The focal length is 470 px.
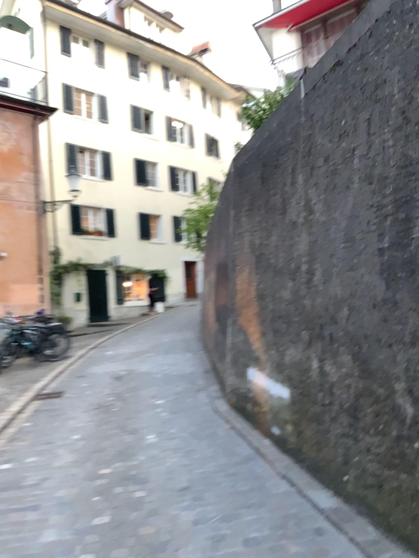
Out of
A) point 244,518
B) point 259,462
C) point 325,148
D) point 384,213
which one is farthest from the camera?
point 259,462

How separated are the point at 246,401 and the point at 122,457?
1.27 m

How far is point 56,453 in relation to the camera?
3969 mm

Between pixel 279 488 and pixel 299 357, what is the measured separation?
2.92 feet

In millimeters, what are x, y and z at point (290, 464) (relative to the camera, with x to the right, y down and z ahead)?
(593, 1390, 3404)

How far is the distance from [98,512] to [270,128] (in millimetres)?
3324

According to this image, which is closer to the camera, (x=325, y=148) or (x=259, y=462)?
(x=325, y=148)

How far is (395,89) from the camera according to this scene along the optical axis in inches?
98.8

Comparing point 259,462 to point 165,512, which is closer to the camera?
point 165,512

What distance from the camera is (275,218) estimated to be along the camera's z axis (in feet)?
13.0

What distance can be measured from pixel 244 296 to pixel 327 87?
2109 millimetres

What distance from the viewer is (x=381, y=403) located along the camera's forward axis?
2453 millimetres

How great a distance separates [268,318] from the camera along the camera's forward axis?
13.3ft

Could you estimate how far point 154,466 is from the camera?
3.60 metres

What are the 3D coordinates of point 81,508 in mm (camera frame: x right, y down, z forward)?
(-809, 1489, 2969)

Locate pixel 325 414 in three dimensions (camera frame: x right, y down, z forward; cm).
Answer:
(74, 90, 299)

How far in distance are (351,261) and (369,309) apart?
338mm

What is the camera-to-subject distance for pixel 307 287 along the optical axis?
3344 millimetres

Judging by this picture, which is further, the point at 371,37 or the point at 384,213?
the point at 371,37

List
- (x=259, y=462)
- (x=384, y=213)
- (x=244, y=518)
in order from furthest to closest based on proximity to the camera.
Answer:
1. (x=259, y=462)
2. (x=244, y=518)
3. (x=384, y=213)

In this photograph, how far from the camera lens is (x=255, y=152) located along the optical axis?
4.59 m

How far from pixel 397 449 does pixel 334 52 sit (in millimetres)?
2477

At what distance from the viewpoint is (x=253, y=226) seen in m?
4.44
